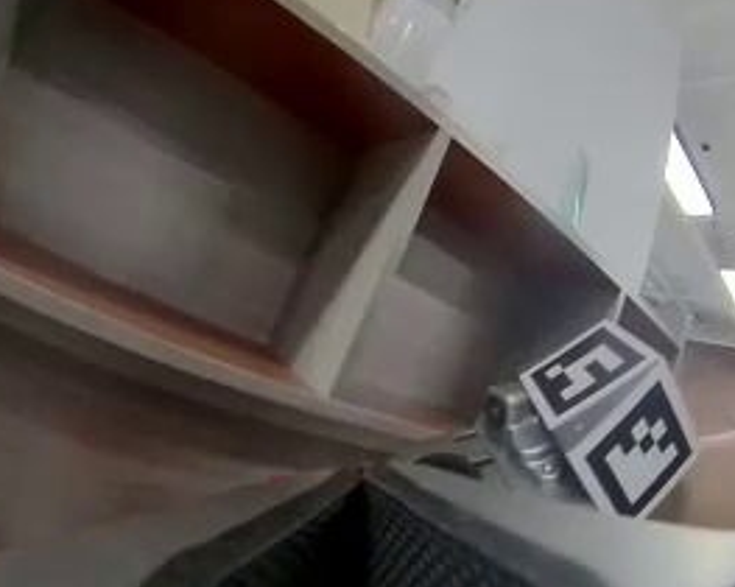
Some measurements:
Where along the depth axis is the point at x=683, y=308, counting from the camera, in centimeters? 387.2cm
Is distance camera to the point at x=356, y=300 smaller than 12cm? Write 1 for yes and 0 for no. 0
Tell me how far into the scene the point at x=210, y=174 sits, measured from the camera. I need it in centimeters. 32.7cm
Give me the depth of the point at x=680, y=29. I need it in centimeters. 80.3cm
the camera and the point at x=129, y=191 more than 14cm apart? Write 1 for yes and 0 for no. 1
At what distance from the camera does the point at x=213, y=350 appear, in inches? 9.7in
